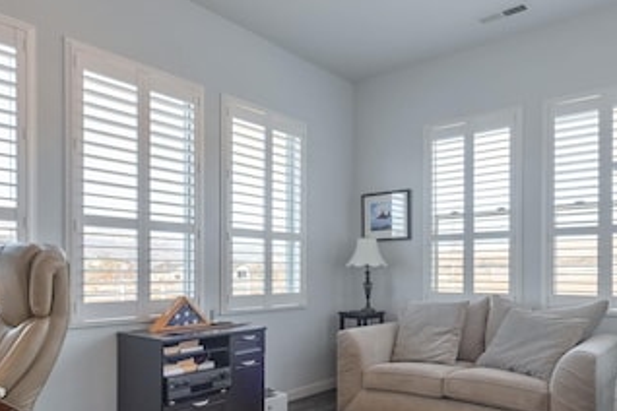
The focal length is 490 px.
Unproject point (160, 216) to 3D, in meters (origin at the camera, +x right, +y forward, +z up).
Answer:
(-0.97, 3.45, -0.10)

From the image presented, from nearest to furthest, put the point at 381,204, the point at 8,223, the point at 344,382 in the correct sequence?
the point at 8,223 → the point at 344,382 → the point at 381,204

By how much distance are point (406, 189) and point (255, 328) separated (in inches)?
80.1

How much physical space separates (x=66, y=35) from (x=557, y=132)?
337 cm

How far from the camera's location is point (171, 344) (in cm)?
293

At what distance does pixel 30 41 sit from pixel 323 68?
2513mm

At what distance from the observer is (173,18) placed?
374 centimetres

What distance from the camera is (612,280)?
10.9 ft

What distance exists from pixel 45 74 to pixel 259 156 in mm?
1566

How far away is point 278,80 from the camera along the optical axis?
4.43 metres

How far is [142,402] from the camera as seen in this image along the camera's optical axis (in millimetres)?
2893

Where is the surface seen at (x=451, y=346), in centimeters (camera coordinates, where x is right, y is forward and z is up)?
(107, 344, -105)

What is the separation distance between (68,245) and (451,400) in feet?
8.26

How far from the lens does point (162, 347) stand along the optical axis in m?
2.85

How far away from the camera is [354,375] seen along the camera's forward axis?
346 centimetres

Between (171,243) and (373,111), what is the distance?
2.48 m

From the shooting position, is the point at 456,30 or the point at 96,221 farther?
the point at 456,30

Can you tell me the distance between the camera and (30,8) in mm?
3080

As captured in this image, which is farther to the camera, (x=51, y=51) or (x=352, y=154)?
(x=352, y=154)

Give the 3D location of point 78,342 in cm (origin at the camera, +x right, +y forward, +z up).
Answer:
(-134, 298, -83)

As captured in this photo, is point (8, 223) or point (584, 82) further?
point (584, 82)

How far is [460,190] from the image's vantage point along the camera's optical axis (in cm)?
421

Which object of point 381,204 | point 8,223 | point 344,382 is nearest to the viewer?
point 8,223
